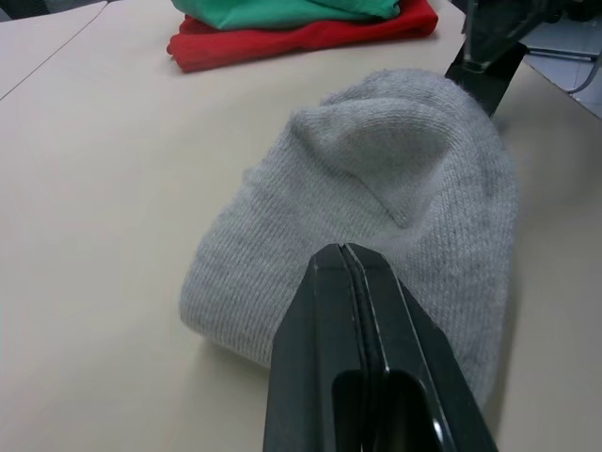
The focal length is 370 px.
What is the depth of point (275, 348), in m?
0.065
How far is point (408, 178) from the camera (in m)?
0.118
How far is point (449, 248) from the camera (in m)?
0.090
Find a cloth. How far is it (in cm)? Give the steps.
Position in the image: (201, 47)
Endpoints: (168, 45), (435, 25)
Apparent size = √((435 - 168)² + (45 - 25)²) = 268 px
Real size ≈ 22.1 cm
Distance from the camera = focal length × real size / apparent size = 370 × 22.1 / 268 = 30.5 cm
